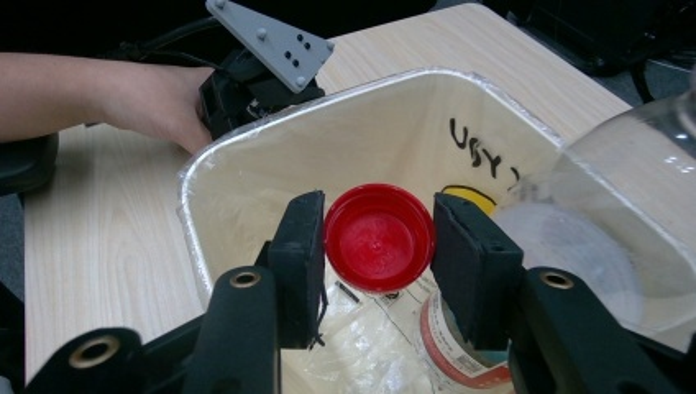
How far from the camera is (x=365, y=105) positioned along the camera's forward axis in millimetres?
185

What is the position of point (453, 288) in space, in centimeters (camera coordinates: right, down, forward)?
(2.5, 2.1, 8.3)

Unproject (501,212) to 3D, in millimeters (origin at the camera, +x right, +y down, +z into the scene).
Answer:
(54, 6, 126)

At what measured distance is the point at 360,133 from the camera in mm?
197

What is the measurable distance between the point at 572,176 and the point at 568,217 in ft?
0.038

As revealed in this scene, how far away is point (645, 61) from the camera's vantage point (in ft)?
4.846

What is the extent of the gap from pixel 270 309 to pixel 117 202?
31.6 centimetres

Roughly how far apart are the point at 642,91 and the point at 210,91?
5.663ft

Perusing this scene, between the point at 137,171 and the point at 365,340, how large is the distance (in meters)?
0.258

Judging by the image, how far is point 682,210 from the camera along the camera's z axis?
8.1cm

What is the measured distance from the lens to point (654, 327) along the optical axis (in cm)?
10.0

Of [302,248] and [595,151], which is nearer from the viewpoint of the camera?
[302,248]

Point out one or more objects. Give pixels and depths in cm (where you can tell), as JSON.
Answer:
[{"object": "clear plastic bottle", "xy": [613, 206]}, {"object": "red-edged label", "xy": [457, 348]}, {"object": "red cap", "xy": [380, 247], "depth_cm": 9.6}]

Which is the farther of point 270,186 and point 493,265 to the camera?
point 270,186

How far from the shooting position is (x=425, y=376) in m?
0.229

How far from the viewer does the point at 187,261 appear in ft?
0.919

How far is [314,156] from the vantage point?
192 mm

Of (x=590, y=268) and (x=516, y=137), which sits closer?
(x=590, y=268)
